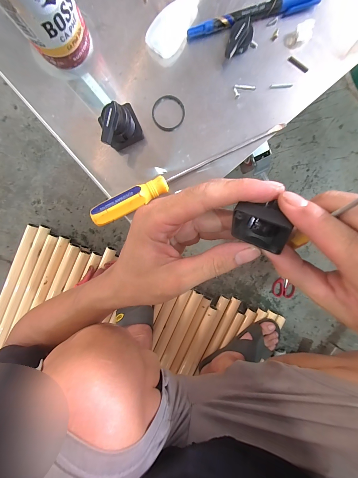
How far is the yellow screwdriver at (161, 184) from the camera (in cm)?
23.7
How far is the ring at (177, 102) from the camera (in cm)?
23.8
